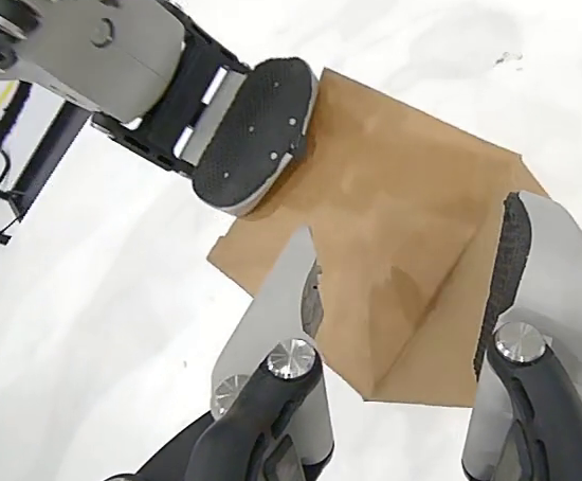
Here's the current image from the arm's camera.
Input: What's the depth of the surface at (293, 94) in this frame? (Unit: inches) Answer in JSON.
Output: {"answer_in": 7.0}
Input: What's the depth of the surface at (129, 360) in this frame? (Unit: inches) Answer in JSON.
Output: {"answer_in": 14.7}
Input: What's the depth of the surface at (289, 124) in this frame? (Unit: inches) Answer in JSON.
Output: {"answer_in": 6.8}
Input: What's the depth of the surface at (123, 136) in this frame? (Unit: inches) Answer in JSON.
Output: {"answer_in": 7.4}
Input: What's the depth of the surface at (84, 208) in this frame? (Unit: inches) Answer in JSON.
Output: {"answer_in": 19.4}
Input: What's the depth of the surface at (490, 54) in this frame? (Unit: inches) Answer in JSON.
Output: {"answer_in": 9.6}
